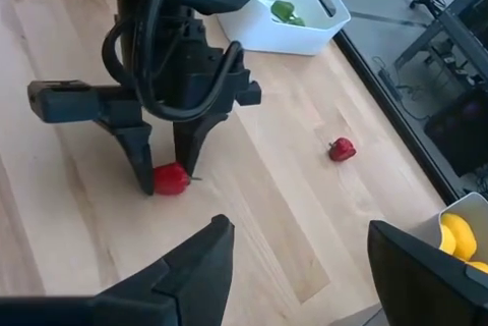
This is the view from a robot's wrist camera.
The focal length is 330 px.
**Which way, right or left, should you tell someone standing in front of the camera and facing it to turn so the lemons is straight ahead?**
left

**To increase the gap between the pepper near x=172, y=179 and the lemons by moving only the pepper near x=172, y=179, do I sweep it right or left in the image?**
left

